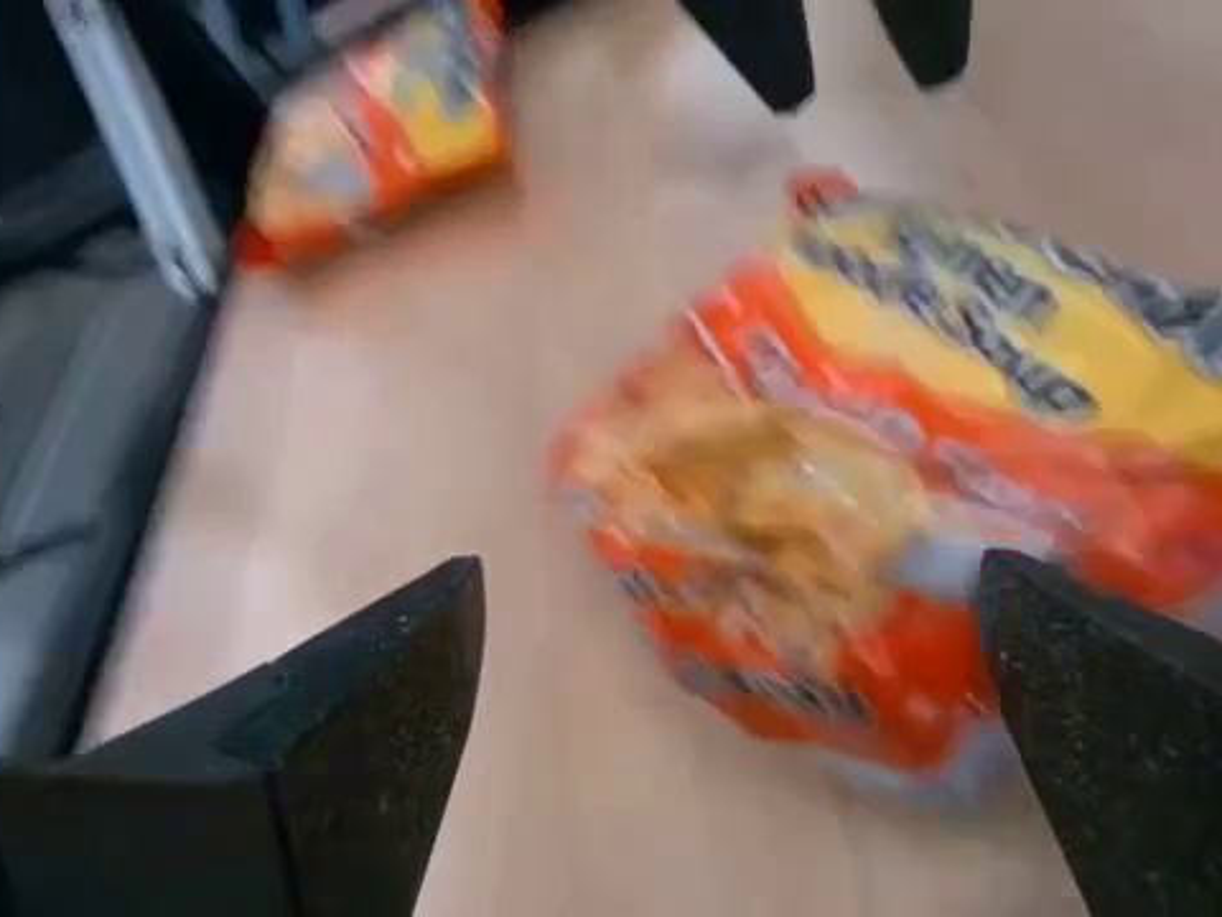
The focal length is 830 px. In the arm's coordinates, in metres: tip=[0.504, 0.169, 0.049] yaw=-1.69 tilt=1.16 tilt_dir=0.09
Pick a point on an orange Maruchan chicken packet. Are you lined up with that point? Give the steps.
Orange Maruchan chicken packet: pixel (385, 131)
Going straight down, the gripper lands at: (776, 657)
Error right in the picture ~ -0.125 m
Error up in the picture ~ 0.246 m
Picture right, in the arm's axes = (cos(yaw), sin(yaw)) = (cos(-1.69), sin(-1.69)) = (-0.119, -0.993)
Picture up, in the arm's axes = (-sin(yaw), cos(yaw)) = (0.993, -0.119)
Move = error right * picture right + error up * picture up = -0.125 * (-0.119, -0.993) + 0.246 * (0.993, -0.119) = (0.259, 0.095) m
New position = tip + move = (0.504, 0.169) + (0.259, 0.095) = (0.763, 0.264) m
Length of the move = sqrt(0.259**2 + 0.095**2) = 0.276 m
Lined up (within 0.02 m)? 0.276 >= 0.02, so no
